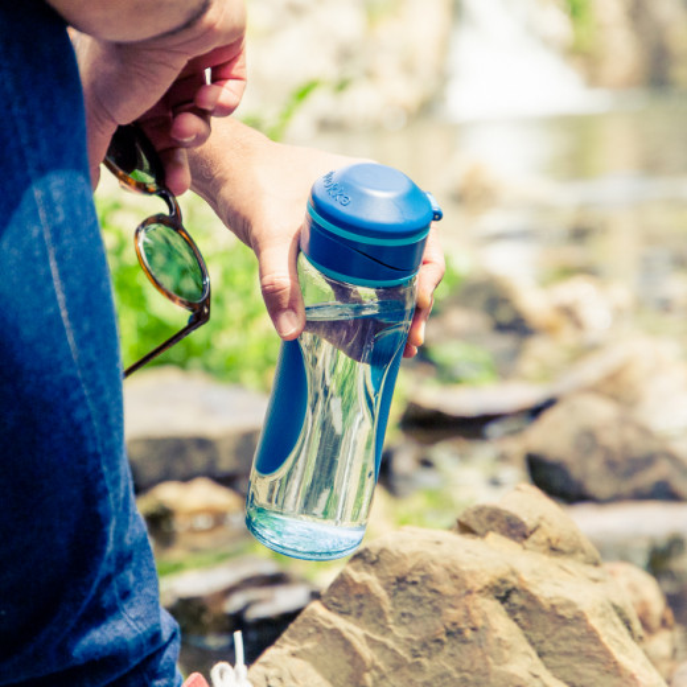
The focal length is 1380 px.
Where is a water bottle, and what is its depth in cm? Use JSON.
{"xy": [341, 362], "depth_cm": 73.1}
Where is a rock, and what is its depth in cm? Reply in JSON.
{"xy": [468, 612], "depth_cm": 79.7}
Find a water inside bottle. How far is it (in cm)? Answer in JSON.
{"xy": [332, 433], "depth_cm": 74.1}
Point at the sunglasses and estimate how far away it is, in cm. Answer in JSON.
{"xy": [160, 235], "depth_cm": 74.4}
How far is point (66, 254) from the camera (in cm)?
57.2
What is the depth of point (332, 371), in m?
0.732
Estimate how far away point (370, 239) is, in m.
0.654
